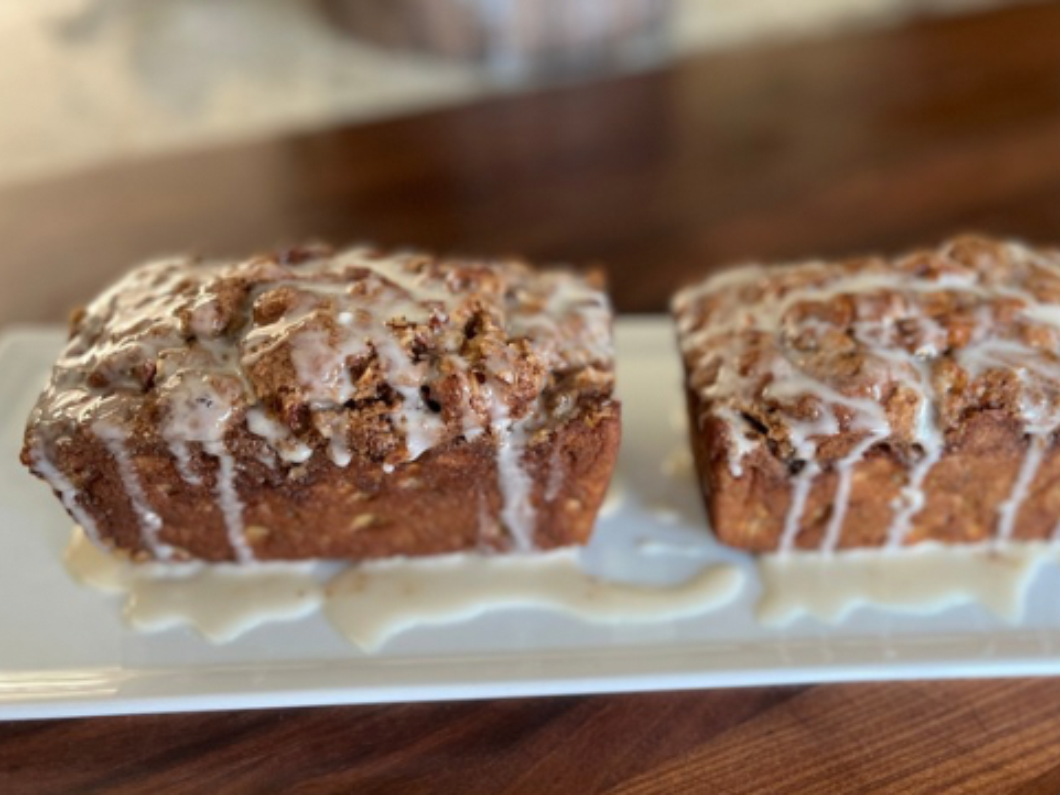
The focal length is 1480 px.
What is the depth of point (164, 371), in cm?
34.7
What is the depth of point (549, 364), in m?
0.363
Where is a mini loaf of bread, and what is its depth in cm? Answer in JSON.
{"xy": [331, 406], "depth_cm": 34.3}
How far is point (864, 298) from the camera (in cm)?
38.1
